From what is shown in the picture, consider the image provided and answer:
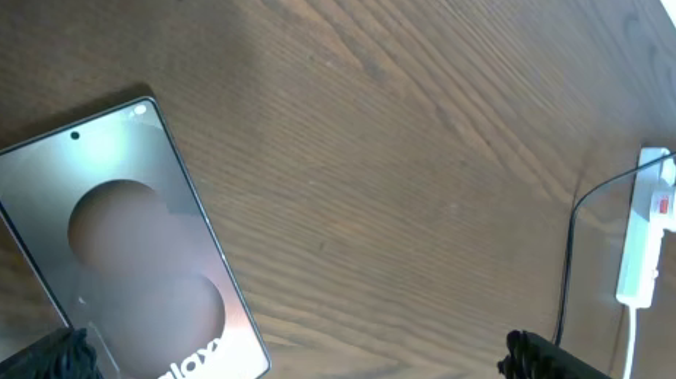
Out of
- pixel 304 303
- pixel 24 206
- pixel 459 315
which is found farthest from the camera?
pixel 459 315

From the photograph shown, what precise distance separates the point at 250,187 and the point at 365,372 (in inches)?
6.29

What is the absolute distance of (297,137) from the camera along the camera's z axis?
0.926ft

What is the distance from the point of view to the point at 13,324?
0.622ft

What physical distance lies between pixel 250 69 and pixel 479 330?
0.991ft

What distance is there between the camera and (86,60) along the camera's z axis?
20.4 centimetres

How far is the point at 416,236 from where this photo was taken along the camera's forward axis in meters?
0.358

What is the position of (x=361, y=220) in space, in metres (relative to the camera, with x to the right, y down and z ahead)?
(0.015, 0.021, 0.319)

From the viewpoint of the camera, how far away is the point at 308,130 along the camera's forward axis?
0.942ft

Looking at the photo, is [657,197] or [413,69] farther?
[657,197]

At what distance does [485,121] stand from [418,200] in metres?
0.107

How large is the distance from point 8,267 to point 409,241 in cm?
25.2

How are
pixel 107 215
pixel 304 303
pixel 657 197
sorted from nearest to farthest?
pixel 107 215
pixel 304 303
pixel 657 197

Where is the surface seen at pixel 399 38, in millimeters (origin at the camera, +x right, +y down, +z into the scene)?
(42, -106, 336)

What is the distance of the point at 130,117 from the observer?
0.207 meters

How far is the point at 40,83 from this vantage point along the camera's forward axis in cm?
19.3

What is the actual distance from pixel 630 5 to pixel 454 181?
1.388 ft

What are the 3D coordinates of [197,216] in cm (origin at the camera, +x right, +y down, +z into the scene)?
(-6.9, 1.3, 23.1)

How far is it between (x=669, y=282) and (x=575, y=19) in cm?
49.3

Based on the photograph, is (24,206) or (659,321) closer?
(24,206)

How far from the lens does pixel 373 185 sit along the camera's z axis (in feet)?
1.067

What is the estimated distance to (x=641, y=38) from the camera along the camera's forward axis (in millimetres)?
647

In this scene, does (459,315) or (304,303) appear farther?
(459,315)
